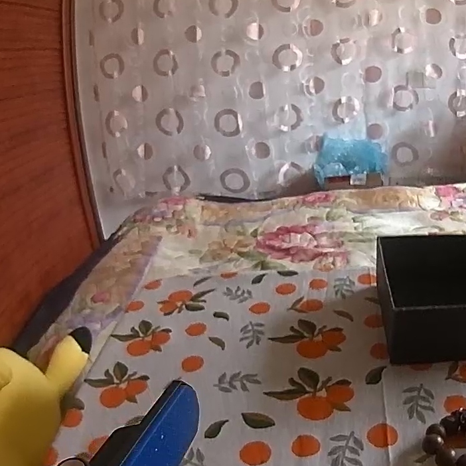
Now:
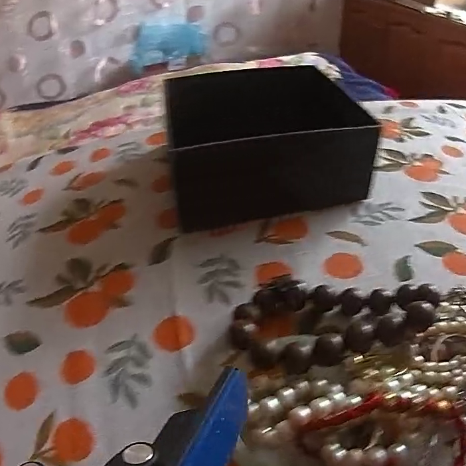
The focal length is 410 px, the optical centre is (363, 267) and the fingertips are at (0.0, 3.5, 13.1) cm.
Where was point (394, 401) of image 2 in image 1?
out of view
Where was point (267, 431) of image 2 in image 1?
out of view
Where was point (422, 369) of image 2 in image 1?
out of view
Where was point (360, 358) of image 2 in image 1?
out of view
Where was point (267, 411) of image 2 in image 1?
out of view
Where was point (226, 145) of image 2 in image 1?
[433, 309]
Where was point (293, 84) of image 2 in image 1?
out of view
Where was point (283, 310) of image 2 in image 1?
[462, 432]
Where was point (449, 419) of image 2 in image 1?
out of view
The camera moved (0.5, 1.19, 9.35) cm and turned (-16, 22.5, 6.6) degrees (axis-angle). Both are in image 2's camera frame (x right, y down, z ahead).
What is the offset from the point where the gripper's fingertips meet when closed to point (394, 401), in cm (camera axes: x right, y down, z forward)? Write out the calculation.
In image 1: out of view, so can't triangulate
Depth by eye ≈ 13.5 cm
Right of the camera ≈ 1.1 cm
Down from the camera ≈ 4.6 cm
Offset = (right, down, depth) - fingertips = (1.1, 4.6, 13.5) - (0.0, 3.5, 13.1) = (1.1, 1.1, 0.4) cm
Is that point where the fingertips would close? maybe
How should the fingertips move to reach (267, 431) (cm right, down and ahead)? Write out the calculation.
In image 1: out of view, so can't triangulate
Depth by eye ≈ 14.5 cm
Right of the camera ≈ -3.7 cm
Down from the camera ≈ 6.3 cm
Offset = (right, down, depth) - fingertips = (-3.7, 6.3, 14.5) - (0.0, 3.5, 13.1) = (-3.7, 2.8, 1.4) cm
Is that point where the fingertips would close? no
